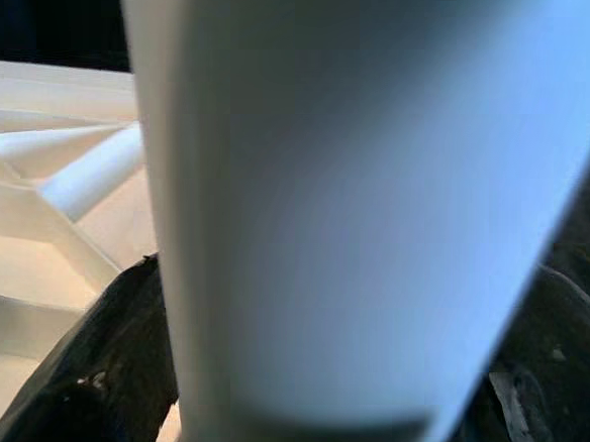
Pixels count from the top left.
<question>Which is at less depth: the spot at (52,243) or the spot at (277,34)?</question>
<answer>the spot at (277,34)</answer>
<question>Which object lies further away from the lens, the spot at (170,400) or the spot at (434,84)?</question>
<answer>the spot at (170,400)</answer>
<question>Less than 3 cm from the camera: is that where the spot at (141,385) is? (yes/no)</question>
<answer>no</answer>
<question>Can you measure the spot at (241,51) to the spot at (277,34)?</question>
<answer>0.5 cm</answer>
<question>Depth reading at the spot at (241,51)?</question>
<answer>4.4 cm</answer>
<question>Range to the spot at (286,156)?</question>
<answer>5.0 cm</answer>
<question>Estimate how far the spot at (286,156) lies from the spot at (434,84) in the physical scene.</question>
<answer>1.9 cm</answer>
